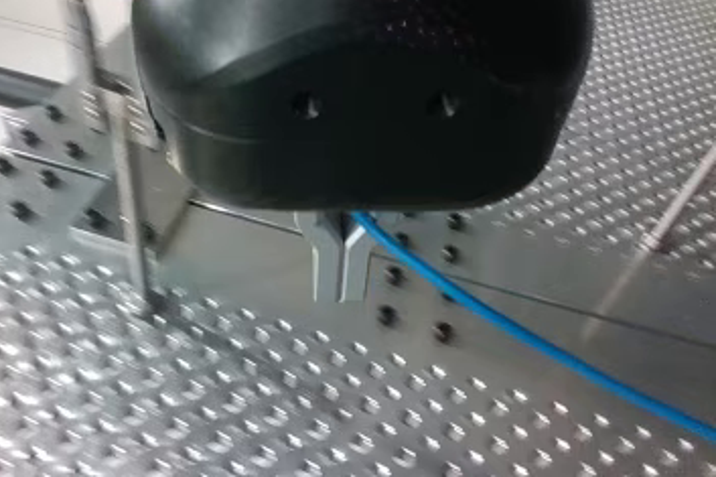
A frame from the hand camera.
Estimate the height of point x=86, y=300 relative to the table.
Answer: 0.0 cm
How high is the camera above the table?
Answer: 25.6 cm
